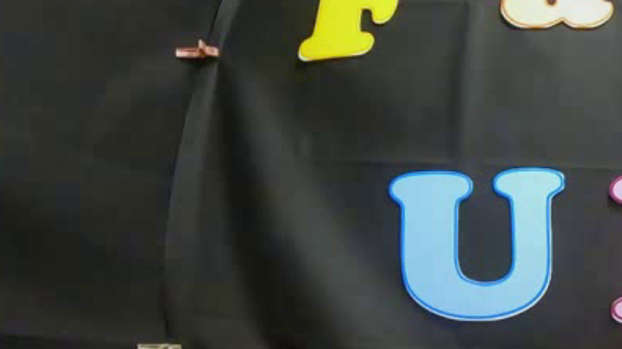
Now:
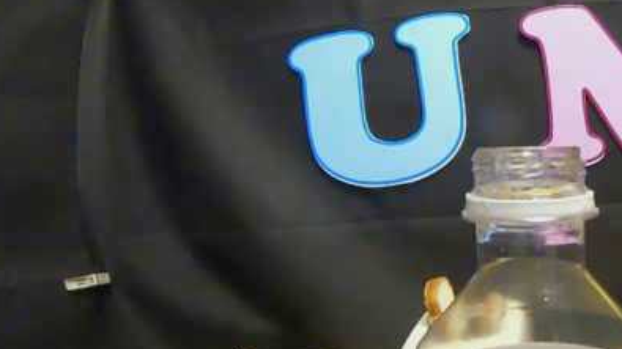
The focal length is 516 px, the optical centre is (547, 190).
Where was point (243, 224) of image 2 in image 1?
[324, 331]
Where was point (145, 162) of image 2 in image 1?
[232, 254]
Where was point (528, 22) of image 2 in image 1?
[618, 186]
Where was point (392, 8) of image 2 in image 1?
[494, 156]
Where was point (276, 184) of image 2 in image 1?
[362, 299]
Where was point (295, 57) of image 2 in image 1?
[396, 187]
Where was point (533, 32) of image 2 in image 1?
[621, 196]
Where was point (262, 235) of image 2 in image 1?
[341, 345]
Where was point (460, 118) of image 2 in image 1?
[546, 269]
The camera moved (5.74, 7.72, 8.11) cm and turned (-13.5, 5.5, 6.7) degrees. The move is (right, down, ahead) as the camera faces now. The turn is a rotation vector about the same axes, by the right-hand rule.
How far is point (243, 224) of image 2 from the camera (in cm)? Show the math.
Same point in image 1: (324, 331)
Lens distortion: too large to triangulate
Depth ≈ 75.2 cm
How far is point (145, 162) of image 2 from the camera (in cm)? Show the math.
Same point in image 1: (232, 254)
Lens distortion: too large to triangulate
Depth ≈ 72.8 cm
